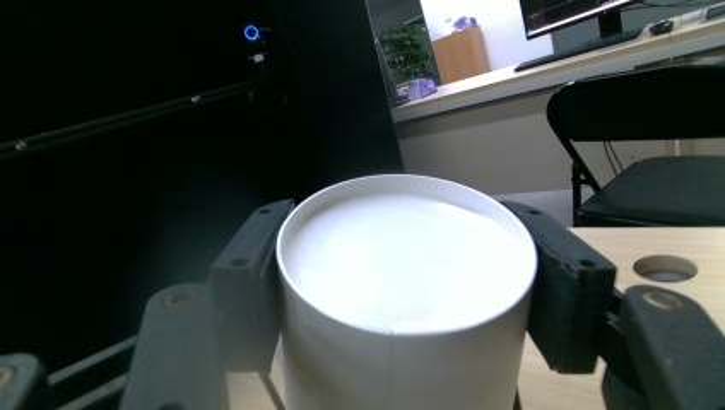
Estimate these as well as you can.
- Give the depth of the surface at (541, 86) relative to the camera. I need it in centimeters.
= 138.7
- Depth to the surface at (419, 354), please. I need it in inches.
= 2.5
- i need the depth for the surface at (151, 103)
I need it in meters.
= 1.216
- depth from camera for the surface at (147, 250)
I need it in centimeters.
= 119.0
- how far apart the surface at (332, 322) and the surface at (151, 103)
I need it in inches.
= 54.6
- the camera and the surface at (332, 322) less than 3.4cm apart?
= No.
